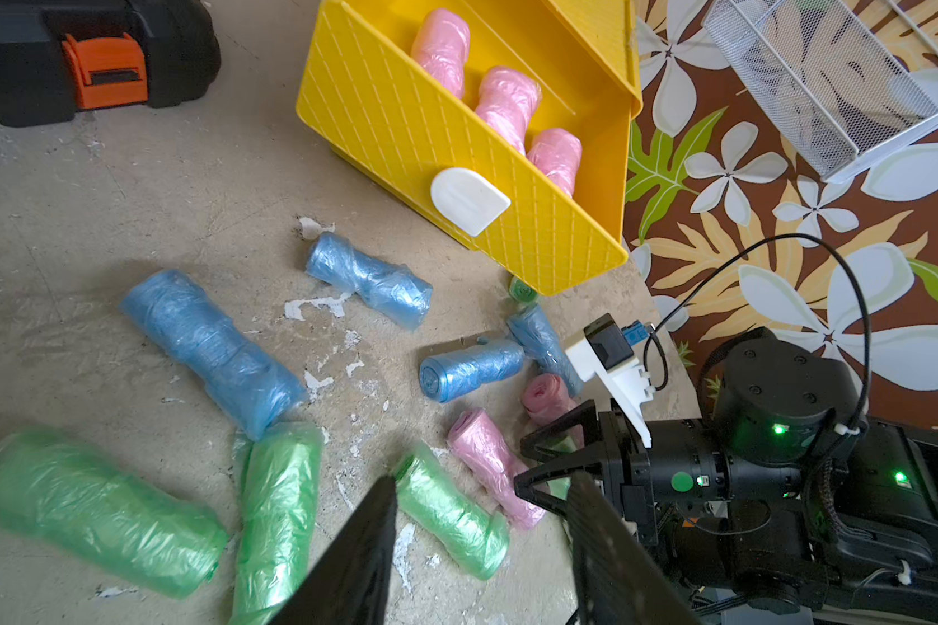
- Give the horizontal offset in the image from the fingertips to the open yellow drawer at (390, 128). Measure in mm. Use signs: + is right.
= -47
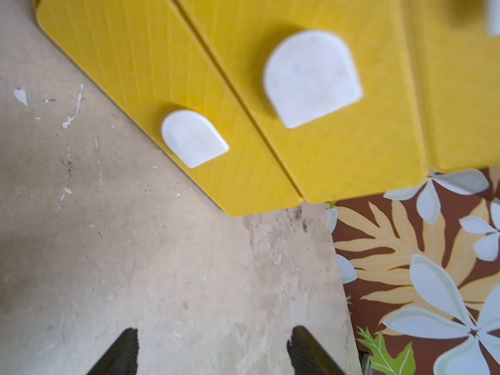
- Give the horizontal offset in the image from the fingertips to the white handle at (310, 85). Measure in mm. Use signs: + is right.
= 36
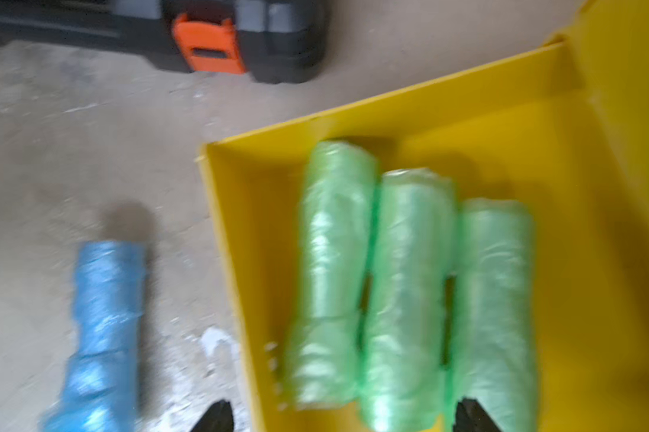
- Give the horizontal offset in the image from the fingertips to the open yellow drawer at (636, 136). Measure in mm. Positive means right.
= 98
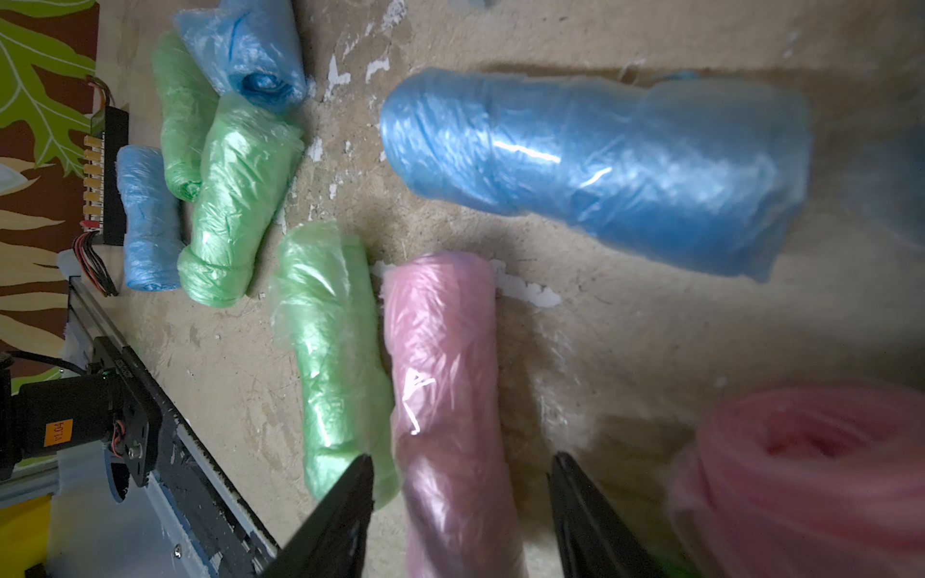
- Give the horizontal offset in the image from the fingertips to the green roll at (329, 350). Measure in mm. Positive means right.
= -52
